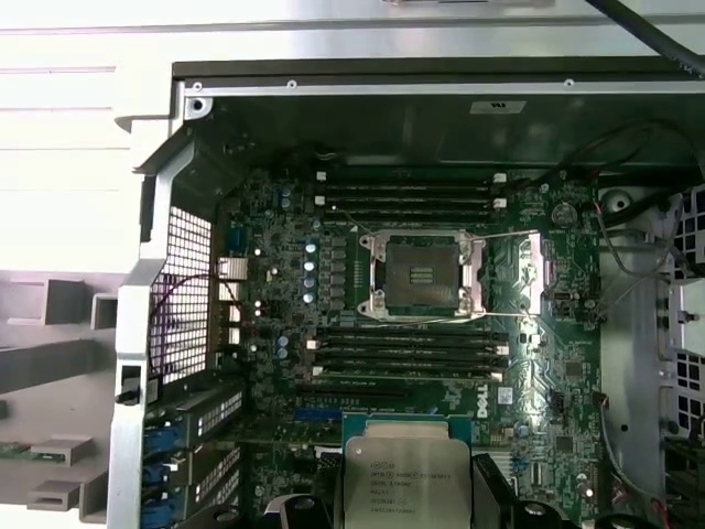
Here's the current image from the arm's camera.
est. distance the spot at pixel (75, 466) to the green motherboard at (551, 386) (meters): 0.410
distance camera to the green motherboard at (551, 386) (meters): 0.348
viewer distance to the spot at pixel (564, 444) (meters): 0.343
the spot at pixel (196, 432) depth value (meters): 0.264
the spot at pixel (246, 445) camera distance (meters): 0.358
